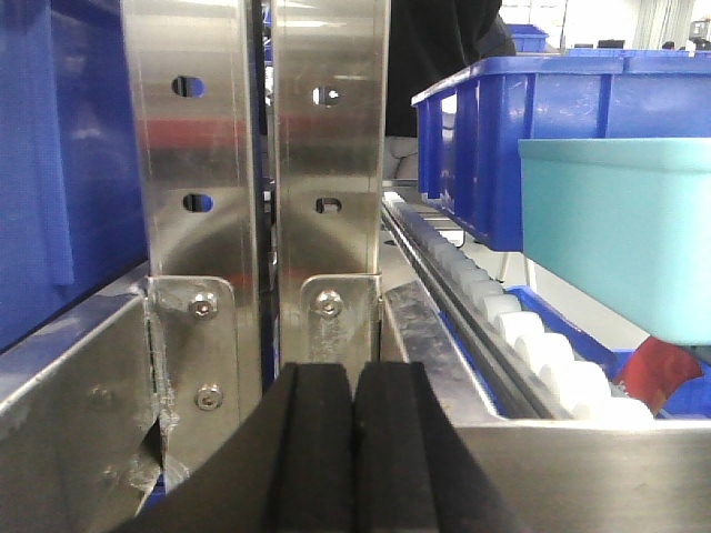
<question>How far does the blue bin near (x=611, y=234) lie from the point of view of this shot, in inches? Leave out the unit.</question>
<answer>13.3</answer>
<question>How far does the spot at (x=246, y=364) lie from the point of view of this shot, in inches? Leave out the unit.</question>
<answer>10.8</answer>
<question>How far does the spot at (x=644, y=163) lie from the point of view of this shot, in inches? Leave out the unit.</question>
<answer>11.6</answer>
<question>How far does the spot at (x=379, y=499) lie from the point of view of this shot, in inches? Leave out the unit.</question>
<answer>2.7</answer>
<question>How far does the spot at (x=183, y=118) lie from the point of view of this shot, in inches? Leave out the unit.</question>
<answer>9.2</answer>
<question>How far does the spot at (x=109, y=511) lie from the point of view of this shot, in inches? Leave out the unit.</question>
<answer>9.6</answer>
